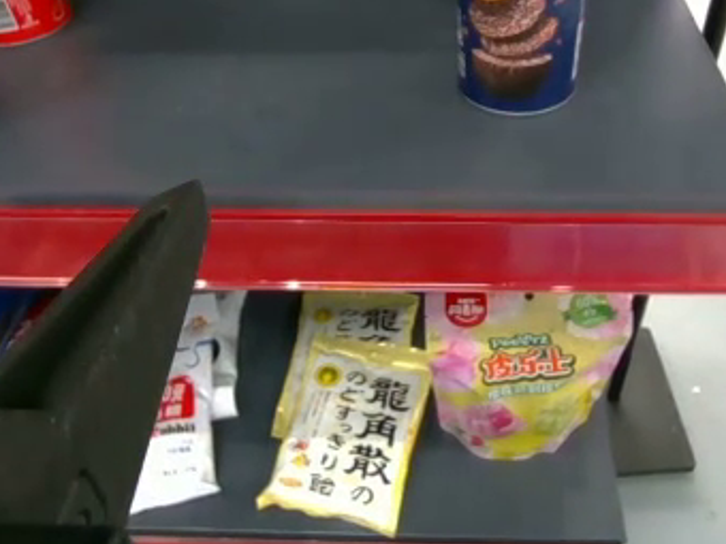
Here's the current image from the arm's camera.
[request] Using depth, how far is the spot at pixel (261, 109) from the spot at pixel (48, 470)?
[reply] ~34.0 centimeters
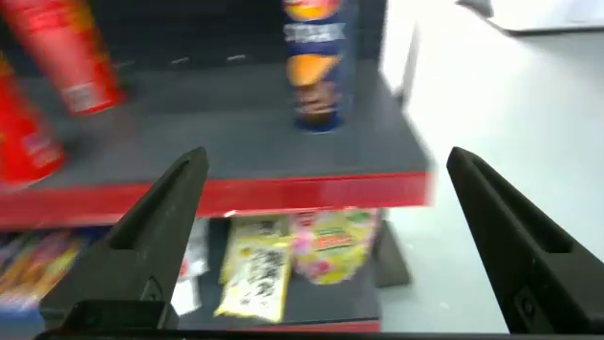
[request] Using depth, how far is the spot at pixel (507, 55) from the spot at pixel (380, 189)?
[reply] ~292.2 centimeters
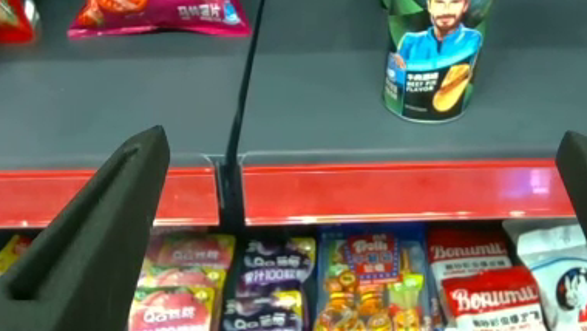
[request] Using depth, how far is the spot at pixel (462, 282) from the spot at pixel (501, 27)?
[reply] ~35.5 centimeters
